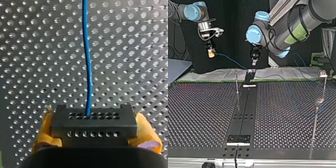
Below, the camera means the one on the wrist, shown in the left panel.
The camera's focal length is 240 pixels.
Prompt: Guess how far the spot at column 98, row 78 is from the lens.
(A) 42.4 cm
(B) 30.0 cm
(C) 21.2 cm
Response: (A)

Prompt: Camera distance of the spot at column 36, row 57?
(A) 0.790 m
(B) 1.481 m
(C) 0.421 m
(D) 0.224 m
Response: (C)

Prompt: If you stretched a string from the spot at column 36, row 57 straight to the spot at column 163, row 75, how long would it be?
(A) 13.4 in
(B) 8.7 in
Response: (B)

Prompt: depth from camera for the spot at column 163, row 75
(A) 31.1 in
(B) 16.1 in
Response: (B)

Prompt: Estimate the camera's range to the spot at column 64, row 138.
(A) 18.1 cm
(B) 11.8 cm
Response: (B)

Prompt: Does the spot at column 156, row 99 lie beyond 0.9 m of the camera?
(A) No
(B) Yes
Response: (A)

